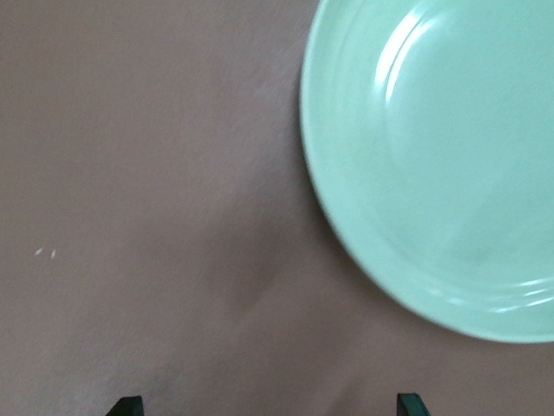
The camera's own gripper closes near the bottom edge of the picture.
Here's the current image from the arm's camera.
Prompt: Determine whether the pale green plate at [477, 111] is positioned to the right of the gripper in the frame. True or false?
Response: true

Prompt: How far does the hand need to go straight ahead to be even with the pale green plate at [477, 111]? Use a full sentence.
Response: In the pointing direction, the distance still to close between the jaws and the pale green plate at [477, 111] is 4.4 centimeters.

